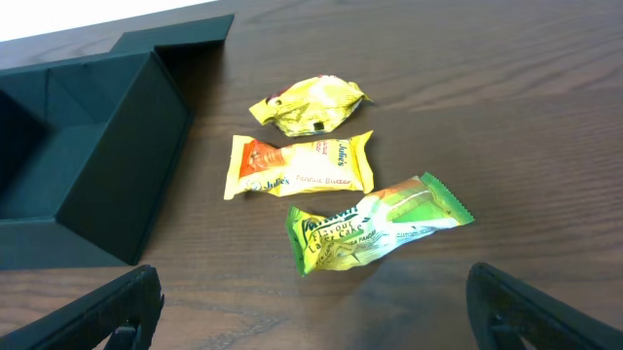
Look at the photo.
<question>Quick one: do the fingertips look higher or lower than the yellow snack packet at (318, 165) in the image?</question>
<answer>lower</answer>
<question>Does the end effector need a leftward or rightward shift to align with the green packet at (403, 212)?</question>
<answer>right</answer>
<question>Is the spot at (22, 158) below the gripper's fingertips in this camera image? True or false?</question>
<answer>false</answer>
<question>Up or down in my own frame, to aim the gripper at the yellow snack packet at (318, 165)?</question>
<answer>down</answer>
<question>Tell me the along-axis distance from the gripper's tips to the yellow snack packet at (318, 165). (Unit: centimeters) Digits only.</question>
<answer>16.1</answer>
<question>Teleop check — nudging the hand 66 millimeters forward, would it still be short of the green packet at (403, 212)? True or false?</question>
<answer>true</answer>
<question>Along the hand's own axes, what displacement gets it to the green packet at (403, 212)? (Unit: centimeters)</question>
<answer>right by 6.2, down by 3.9 and forward by 10.8</answer>
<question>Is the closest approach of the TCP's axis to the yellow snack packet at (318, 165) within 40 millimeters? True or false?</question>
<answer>true</answer>
